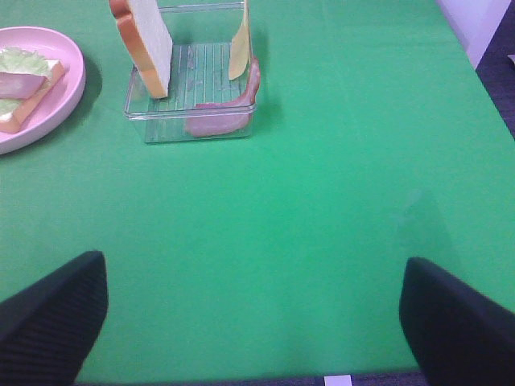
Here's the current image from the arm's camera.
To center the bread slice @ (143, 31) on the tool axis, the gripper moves 11.1 centimetres to the left and 6.5 centimetres up.
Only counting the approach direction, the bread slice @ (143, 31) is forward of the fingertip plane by 34.8 centimetres.
